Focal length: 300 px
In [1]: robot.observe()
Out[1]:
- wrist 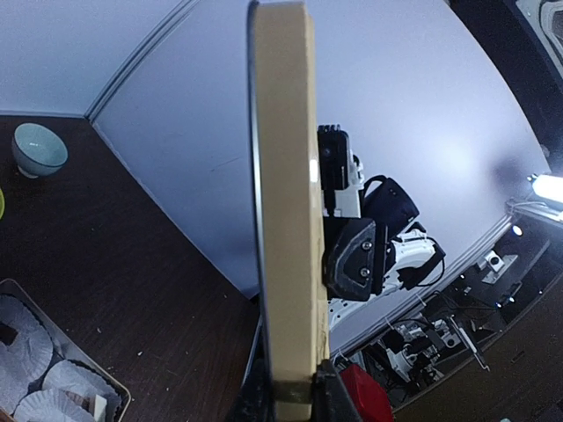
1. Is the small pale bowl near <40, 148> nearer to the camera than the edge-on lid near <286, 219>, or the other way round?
the edge-on lid
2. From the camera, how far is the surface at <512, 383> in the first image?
1847 millimeters
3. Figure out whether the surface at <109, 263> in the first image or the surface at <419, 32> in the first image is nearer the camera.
the surface at <109, 263> in the first image
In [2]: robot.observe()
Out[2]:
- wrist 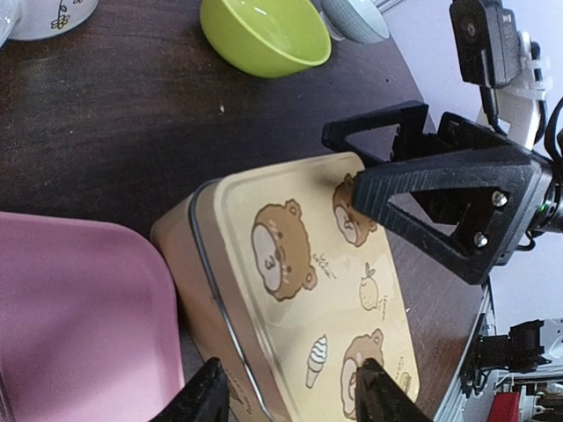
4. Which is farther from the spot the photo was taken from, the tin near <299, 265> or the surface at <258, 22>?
the surface at <258, 22>
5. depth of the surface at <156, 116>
158 millimeters
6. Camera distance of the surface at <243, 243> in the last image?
103 millimeters
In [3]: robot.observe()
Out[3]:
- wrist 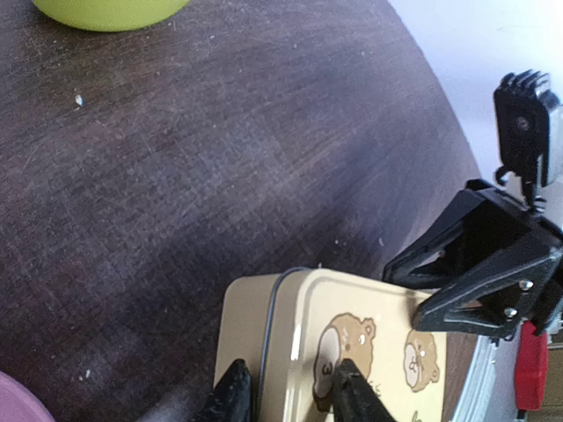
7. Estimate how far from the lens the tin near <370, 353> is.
105 millimeters
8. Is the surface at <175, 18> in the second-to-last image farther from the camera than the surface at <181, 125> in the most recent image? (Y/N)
Y
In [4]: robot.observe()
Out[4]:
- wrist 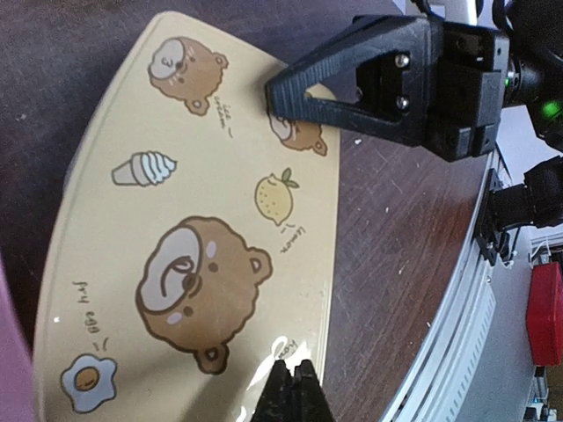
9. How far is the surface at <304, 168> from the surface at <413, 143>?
60 millimeters
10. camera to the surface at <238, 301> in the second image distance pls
102 millimeters
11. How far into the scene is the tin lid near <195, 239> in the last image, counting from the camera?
104 millimeters
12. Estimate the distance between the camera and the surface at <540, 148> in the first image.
651 millimeters
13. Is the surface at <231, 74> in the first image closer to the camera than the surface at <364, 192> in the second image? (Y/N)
N
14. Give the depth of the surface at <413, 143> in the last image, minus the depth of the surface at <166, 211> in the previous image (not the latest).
22 millimeters
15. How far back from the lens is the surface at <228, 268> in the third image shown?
133 millimeters
